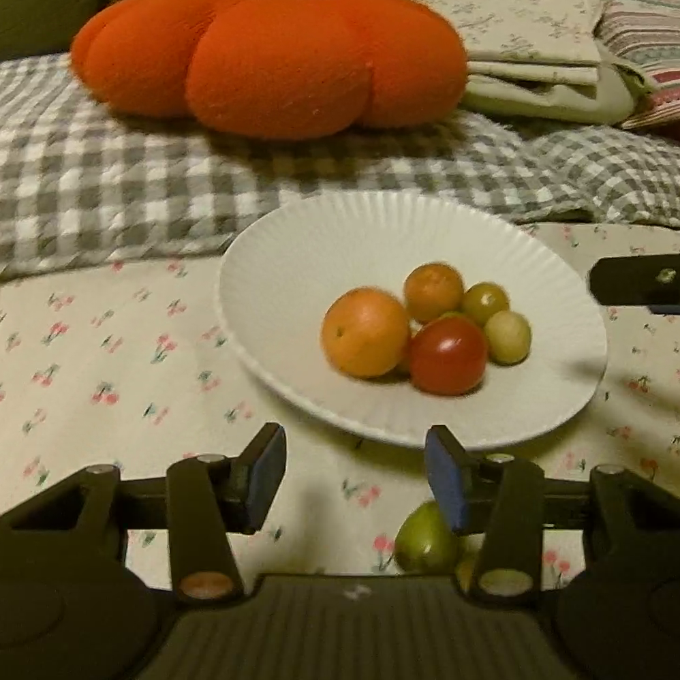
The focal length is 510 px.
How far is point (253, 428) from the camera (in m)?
0.226
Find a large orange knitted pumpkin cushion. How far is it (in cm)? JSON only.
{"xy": [277, 63], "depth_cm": 29.9}
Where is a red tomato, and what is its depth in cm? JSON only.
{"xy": [447, 351], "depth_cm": 22.9}
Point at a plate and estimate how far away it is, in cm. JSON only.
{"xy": [319, 247], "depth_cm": 31.3}
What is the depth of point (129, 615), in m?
0.050
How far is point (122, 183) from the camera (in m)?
0.310
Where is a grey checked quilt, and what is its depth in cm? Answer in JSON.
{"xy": [27, 179], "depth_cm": 28.9}
